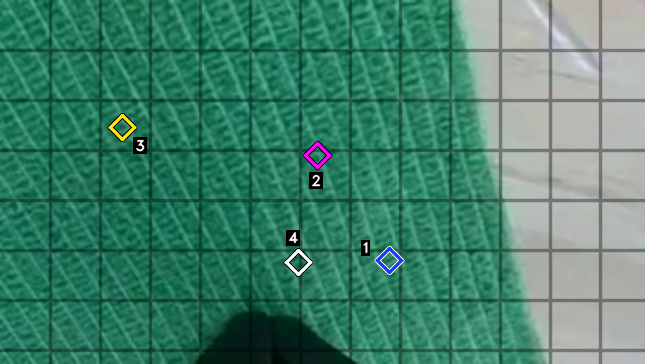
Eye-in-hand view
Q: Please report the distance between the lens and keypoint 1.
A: 106 millimetres.
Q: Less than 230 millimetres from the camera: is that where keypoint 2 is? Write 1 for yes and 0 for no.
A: 1
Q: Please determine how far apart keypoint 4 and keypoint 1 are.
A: 12 millimetres.
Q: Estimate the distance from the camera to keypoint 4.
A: 104 millimetres.
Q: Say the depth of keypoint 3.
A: 90 millimetres.
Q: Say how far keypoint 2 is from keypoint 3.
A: 24 millimetres.
